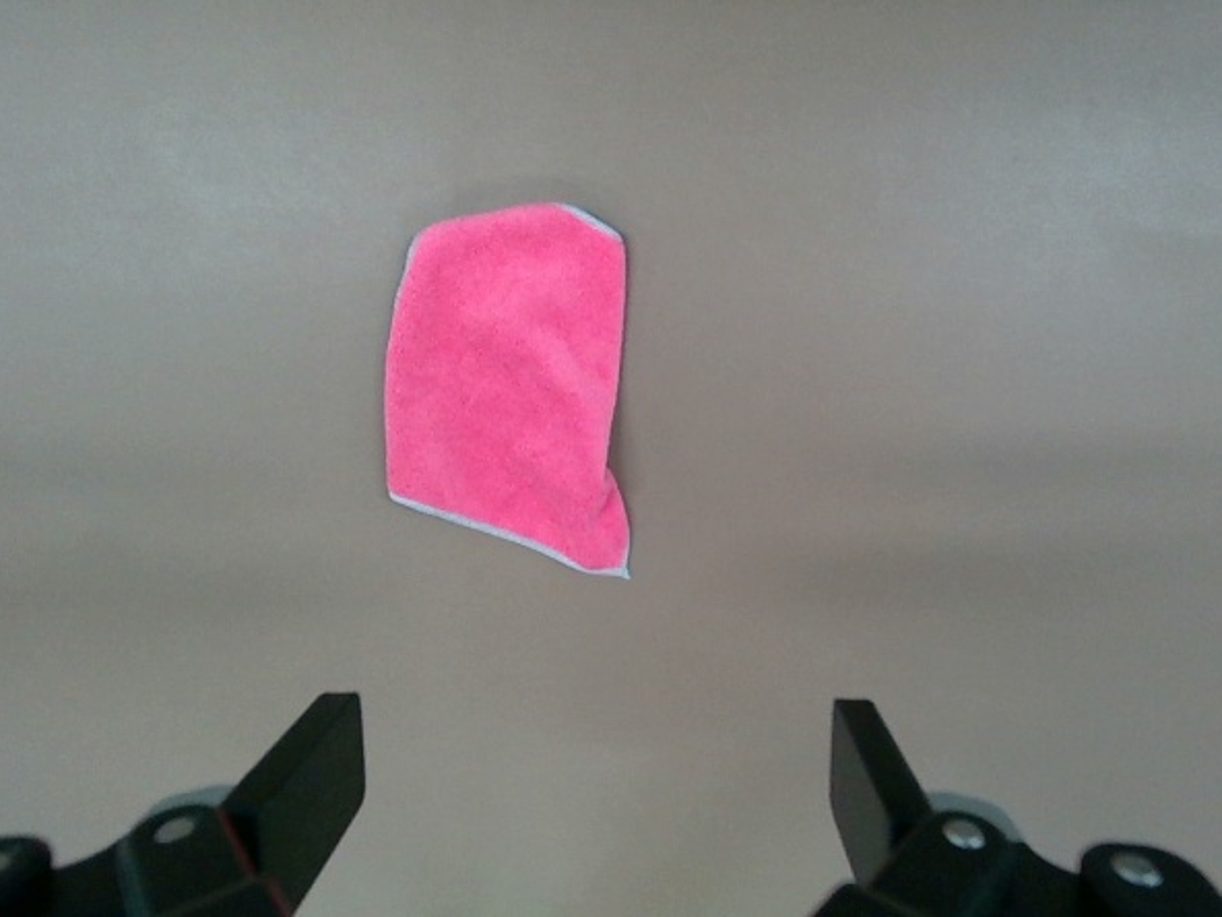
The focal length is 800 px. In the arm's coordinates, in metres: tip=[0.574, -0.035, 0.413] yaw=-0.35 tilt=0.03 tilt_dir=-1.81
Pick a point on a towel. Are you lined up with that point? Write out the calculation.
Towel: pixel (508, 327)
Going straight down, the gripper lands at: (634, 421)
Gap right in the image: about -0.086 m
Gap up in the image: about 0.069 m
Image right, in the arm's axes = (cos(yaw), sin(yaw)) = (cos(-0.35), sin(-0.35)) = (0.939, -0.343)
Image up, in the arm's axes = (-sin(yaw), cos(yaw)) = (0.343, 0.939)
Move = gap right * image right + gap up * image up = -0.086 * (0.939, -0.343) + 0.069 * (0.343, 0.939) = (-0.057, 0.094) m
Target = tip + move = (0.574, -0.035) + (-0.057, 0.094) = (0.517, 0.059) m
Distance to move = sqrt((-0.057)^2 + 0.094^2) = 0.110 m
Lined up (within 0.02 m)? 0.110 >= 0.02, so no
